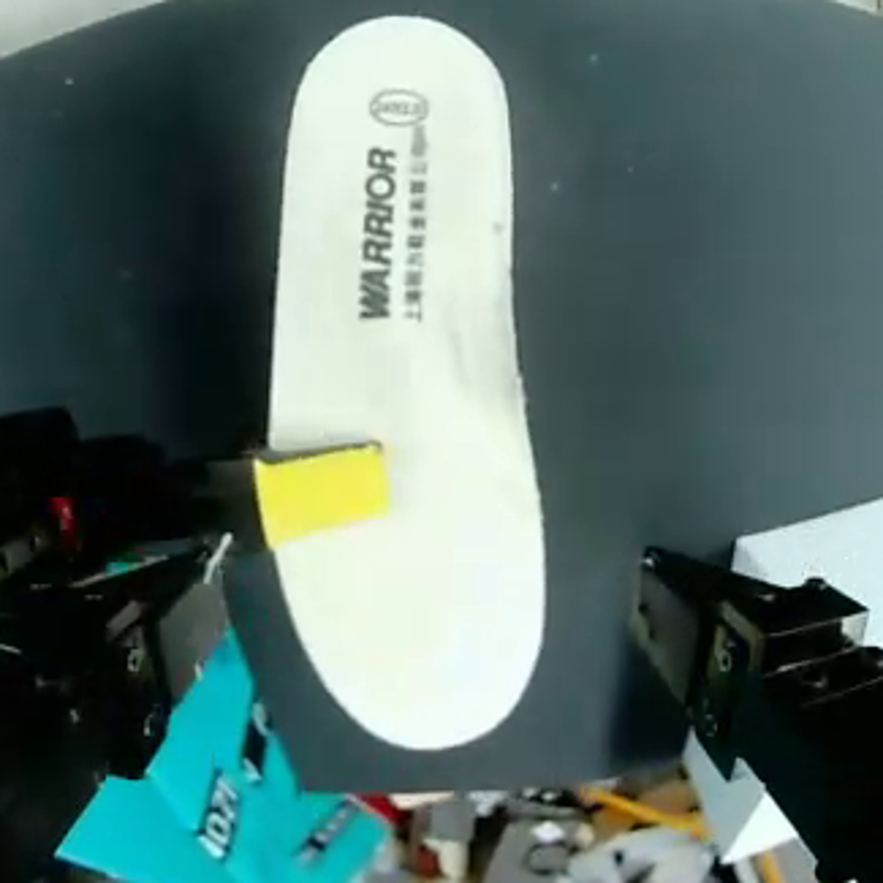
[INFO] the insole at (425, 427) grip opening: 74 mm.
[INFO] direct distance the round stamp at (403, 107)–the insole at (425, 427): 95 mm.
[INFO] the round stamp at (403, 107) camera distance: 159 mm.
